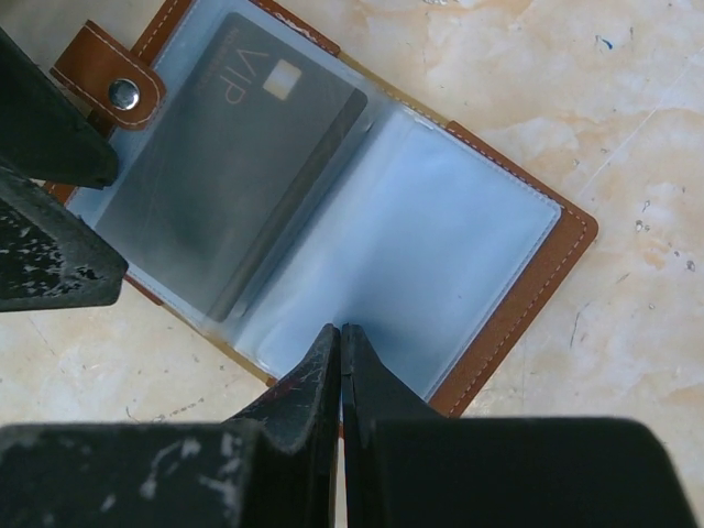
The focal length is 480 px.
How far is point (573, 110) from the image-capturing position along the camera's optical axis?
0.156 meters

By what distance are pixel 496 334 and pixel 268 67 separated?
11.1 cm

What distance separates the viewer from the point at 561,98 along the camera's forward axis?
156mm

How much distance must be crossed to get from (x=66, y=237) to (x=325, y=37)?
0.106 metres

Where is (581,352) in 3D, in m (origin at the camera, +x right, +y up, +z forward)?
(0.075, -0.029, 0.155)

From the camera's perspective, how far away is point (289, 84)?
0.150m

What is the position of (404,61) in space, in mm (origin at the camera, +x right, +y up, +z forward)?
(18, 68, 159)

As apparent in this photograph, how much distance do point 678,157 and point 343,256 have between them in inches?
4.50

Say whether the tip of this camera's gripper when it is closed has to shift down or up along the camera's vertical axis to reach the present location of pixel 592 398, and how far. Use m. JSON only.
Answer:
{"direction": "down", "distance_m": 0.023}

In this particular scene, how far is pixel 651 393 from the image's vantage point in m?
0.153

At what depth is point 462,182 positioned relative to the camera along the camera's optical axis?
0.150 metres

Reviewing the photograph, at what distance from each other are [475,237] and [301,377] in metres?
0.077

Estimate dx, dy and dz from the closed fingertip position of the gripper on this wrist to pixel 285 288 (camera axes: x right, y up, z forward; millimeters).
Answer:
(-19, 13, 6)

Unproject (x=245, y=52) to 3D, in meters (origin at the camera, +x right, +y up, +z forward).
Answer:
(-0.034, 0.067, 0.151)

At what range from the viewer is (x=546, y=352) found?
0.155m

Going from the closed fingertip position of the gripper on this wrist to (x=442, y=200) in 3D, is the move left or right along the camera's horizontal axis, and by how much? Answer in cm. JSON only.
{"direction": "right", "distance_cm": 3.1}

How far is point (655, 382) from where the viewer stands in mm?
153

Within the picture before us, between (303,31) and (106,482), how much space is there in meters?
0.157

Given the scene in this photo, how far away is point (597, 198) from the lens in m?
0.155

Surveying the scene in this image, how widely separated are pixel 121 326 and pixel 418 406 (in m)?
0.121

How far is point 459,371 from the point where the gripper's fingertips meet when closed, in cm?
3.9

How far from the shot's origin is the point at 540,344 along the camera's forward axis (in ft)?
0.510
